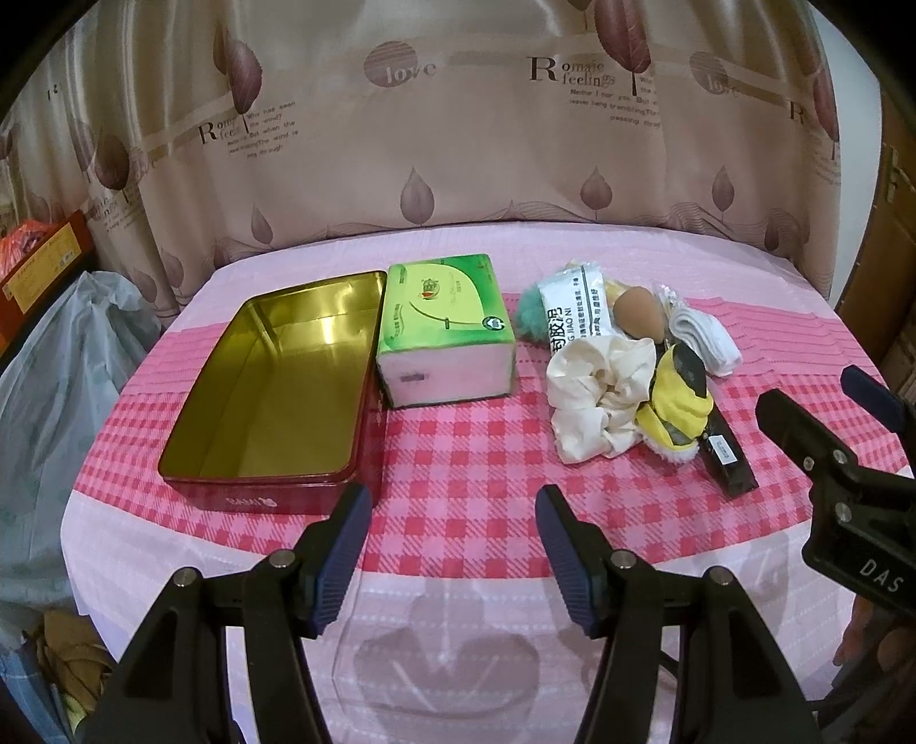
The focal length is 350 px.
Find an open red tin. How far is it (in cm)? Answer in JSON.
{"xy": [275, 390], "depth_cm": 30.6}
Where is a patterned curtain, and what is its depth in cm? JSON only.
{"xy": [459, 113], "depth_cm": 37.4}
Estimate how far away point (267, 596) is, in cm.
6.0
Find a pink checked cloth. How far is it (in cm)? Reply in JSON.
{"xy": [459, 475], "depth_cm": 23.0}
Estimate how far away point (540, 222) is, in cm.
49.5
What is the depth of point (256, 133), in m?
0.360
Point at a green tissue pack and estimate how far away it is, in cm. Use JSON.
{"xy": [443, 332], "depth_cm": 23.4}
